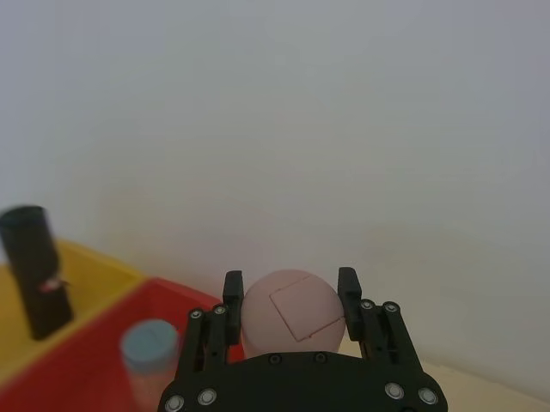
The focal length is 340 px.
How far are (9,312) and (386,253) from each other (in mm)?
463

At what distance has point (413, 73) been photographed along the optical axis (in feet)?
0.913

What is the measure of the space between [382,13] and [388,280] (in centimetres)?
25.5

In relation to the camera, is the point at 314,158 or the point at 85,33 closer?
the point at 314,158

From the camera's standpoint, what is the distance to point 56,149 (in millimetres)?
560

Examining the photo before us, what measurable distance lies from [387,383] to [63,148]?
611 mm

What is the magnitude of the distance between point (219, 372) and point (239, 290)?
0.054m

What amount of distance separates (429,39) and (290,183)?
7.38 inches

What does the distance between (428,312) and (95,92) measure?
0.502 m

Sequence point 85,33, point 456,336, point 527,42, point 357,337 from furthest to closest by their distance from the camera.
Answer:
1. point 85,33
2. point 456,336
3. point 527,42
4. point 357,337

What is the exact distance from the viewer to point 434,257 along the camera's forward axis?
1.074 ft

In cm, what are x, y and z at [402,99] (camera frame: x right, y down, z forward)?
(10.9, -9.2, 29.1)

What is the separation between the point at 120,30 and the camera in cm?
39.6

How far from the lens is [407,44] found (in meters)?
0.273

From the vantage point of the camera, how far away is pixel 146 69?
1.338ft

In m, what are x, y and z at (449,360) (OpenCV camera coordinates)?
(0.184, 0.165, 0.355)

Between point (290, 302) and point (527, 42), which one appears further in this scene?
point (527, 42)

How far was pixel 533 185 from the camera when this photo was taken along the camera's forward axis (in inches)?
10.49

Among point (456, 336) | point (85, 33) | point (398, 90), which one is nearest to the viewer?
point (398, 90)

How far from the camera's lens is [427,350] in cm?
36.4

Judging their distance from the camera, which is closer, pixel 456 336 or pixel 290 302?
pixel 290 302

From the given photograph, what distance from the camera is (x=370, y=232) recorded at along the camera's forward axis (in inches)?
13.82

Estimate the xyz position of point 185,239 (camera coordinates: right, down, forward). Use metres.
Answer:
(-0.134, 0.048, 0.494)
